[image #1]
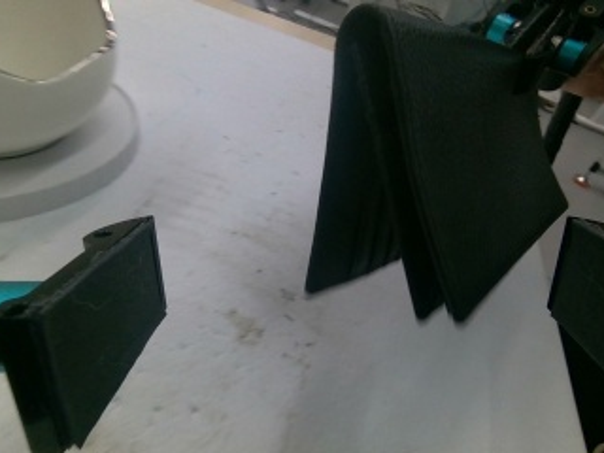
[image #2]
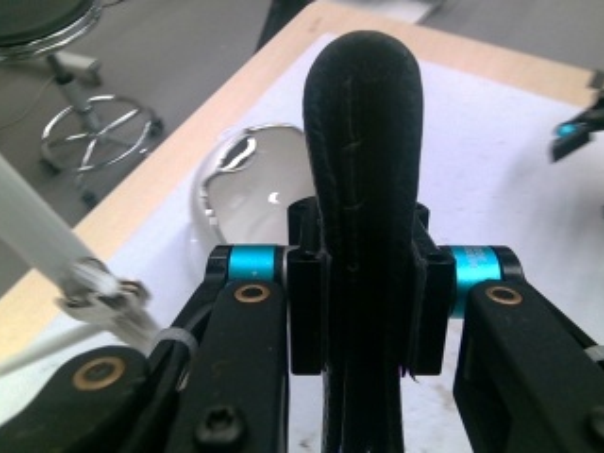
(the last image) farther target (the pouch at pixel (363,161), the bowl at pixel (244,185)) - The bowl
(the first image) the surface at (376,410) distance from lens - 0.19 meters
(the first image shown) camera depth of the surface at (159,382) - 0.17 meters
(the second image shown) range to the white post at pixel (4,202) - 0.15 meters
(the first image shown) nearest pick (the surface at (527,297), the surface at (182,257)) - The surface at (182,257)
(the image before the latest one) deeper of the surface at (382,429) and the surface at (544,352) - The surface at (544,352)
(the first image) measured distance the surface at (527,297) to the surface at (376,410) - 0.15 meters
